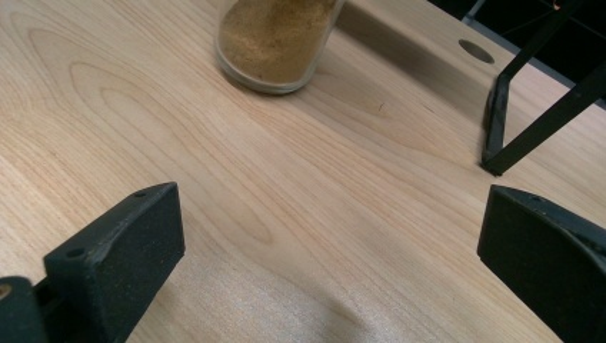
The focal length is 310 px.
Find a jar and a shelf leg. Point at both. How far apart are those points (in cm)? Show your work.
Jar: pixel (275, 43), depth ~ 10.5 cm
Shelf leg: pixel (500, 122), depth ~ 17.1 cm
Difference in the image plane ~ 12.0 cm
Depth difference = 17.1 - 10.5 = 6.6 cm
Straight-line distance = sqrt(difference in the image plane**2 + depth difference**2) = sqrt(12.0**2 + 6.6**2) = 13.7 cm
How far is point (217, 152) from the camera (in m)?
0.096
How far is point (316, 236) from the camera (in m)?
0.089
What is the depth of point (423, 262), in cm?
9.7
